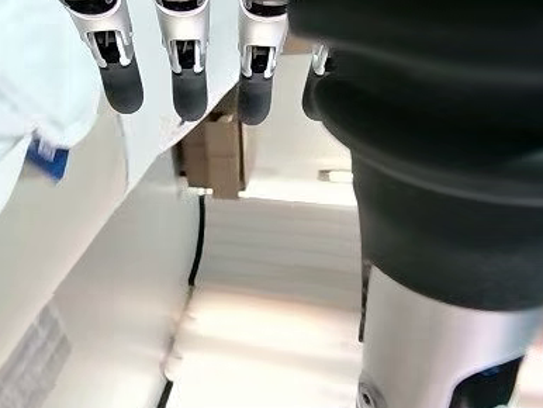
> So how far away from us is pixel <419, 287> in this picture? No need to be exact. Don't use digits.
Ninety millimetres.
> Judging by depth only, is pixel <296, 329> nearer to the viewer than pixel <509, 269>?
No.
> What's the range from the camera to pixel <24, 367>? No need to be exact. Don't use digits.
One thousand eighty-nine millimetres.
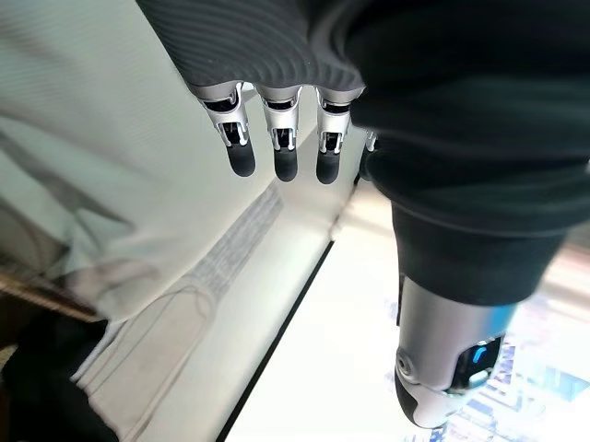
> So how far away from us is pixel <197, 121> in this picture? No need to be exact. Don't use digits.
Three hundred twenty-five millimetres.
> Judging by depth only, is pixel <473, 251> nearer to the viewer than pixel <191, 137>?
Yes.
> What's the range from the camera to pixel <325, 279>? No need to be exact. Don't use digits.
Two thousand three hundred twenty-two millimetres.
